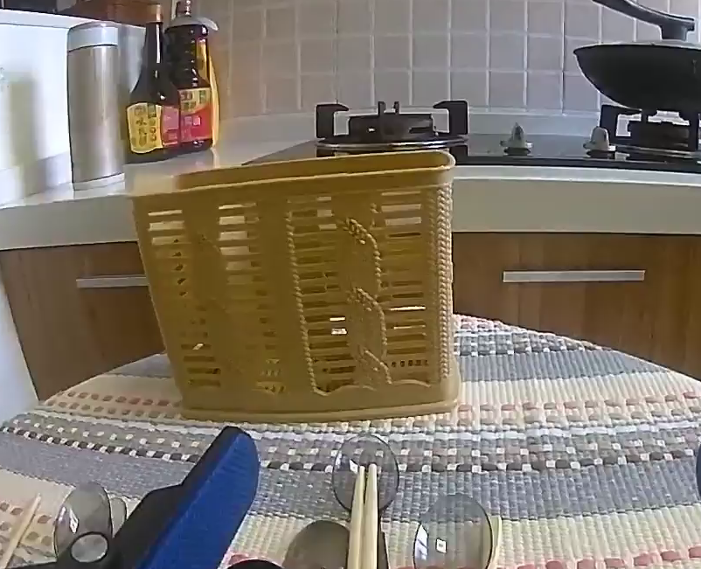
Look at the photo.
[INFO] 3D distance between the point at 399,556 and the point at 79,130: 60.2 cm
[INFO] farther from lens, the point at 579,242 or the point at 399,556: the point at 579,242
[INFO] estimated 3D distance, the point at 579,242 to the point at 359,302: 28.0 cm
